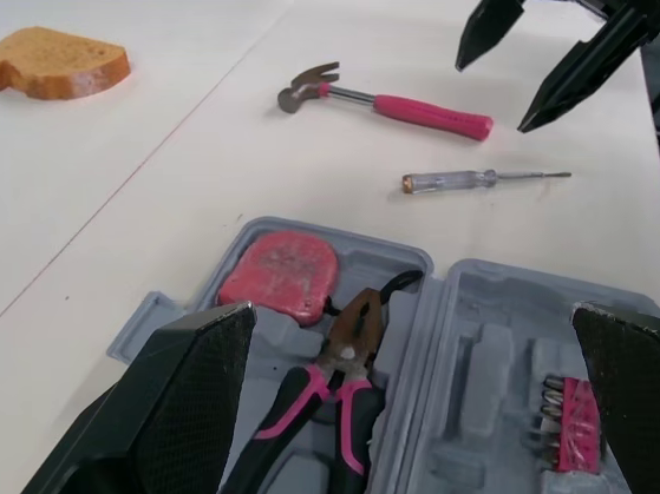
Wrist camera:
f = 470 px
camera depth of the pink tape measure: 26.6 cm
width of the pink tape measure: 5.9 cm
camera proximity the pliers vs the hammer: The pliers
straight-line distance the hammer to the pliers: 25.0 cm
